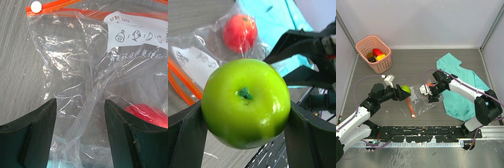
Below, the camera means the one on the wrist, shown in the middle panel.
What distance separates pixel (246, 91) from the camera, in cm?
9.6 cm.

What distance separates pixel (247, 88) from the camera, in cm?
9.9 cm.

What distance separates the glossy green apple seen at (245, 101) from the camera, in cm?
9.5 cm.

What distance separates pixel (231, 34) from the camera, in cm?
28.5 cm.

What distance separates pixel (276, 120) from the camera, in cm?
9.7 cm.

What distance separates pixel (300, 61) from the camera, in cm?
52.7 cm.

